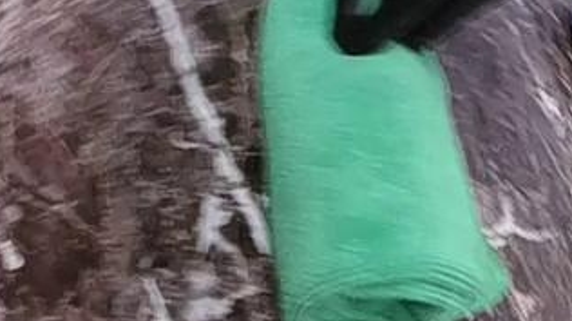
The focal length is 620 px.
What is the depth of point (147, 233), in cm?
17.4
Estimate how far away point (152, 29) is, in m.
0.209
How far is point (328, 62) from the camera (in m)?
0.200
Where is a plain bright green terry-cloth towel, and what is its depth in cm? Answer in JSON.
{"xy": [384, 260], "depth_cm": 15.3}
